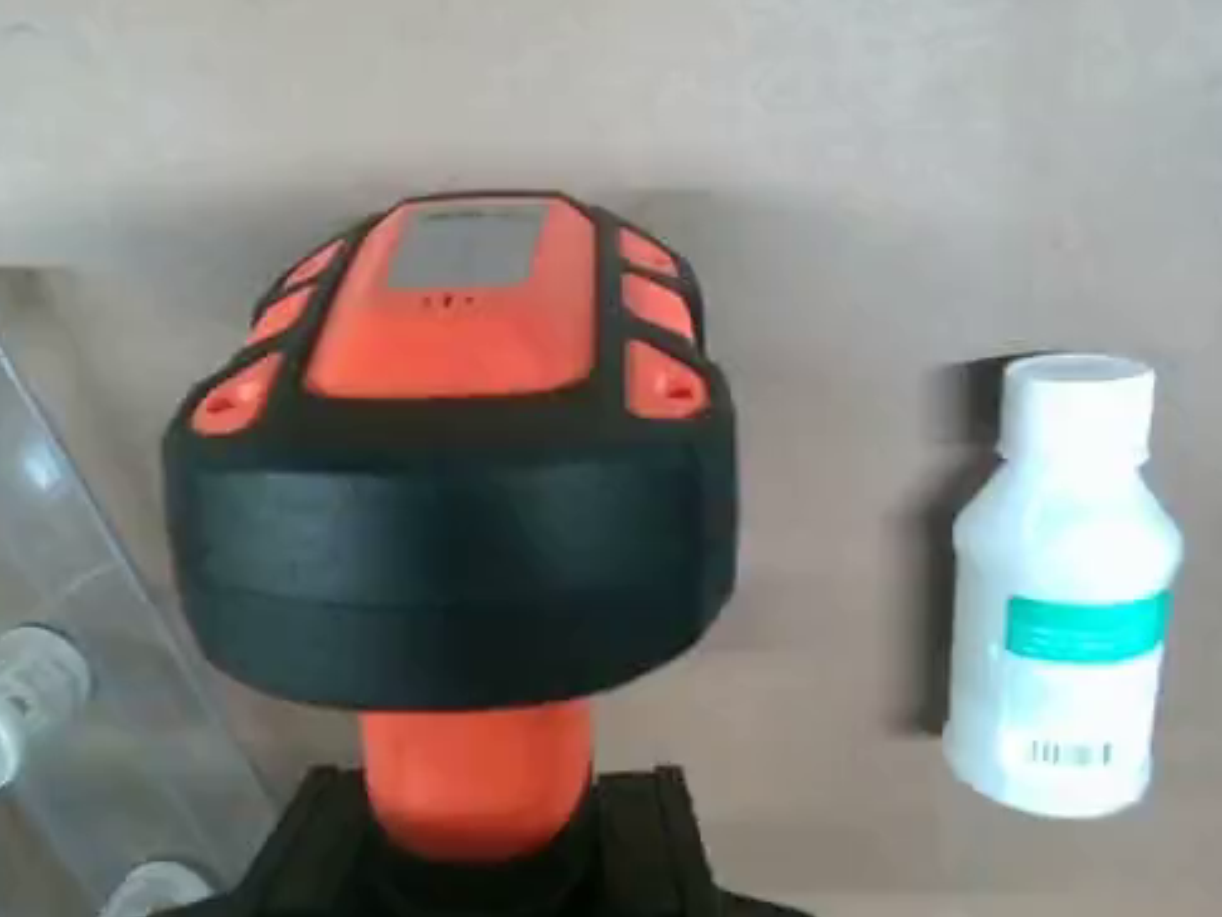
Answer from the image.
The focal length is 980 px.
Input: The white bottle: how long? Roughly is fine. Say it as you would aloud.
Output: Ten centimetres.
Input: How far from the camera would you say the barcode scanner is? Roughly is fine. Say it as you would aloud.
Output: Eight centimetres.
